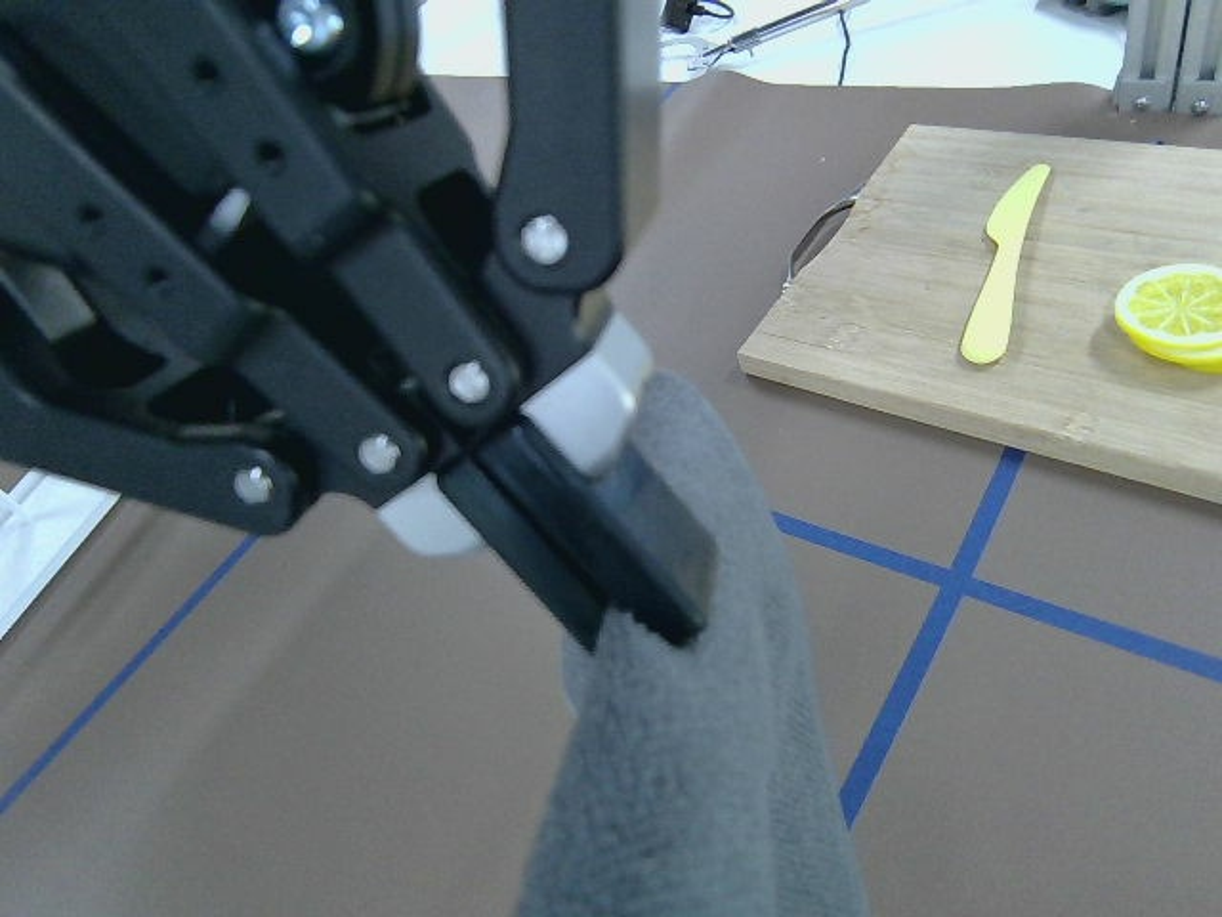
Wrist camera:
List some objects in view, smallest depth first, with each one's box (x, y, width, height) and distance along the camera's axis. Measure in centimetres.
- lemon slice: [1115, 264, 107, 107]; 41.9 cm
- yellow knife: [960, 164, 90, 201]; 46.4 cm
- wooden cutting board: [739, 126, 483, 376]; 50.3 cm

